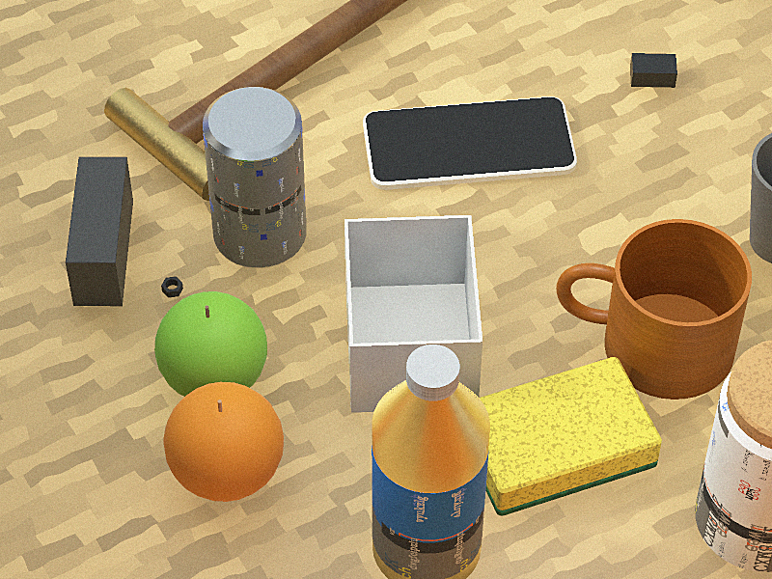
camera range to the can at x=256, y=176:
1.39 m
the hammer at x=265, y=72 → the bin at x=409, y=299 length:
0.22 m
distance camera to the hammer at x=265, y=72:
1.56 m
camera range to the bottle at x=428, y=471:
1.21 m
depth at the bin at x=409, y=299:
1.45 m
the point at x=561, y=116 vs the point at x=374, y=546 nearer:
The point at x=374, y=546
